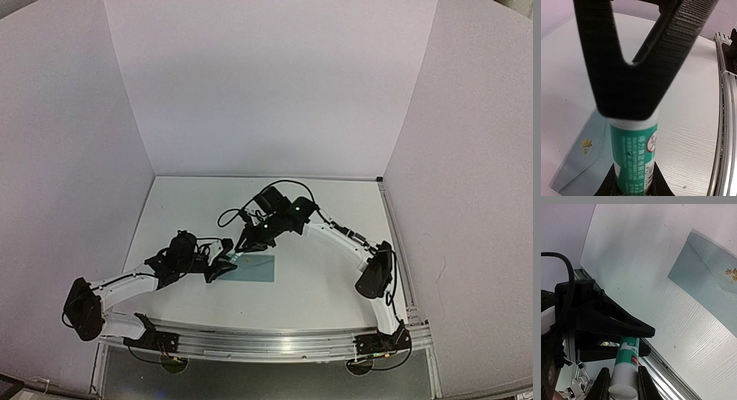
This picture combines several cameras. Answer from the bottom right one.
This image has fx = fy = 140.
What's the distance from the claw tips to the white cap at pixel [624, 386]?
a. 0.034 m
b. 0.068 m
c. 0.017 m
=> c
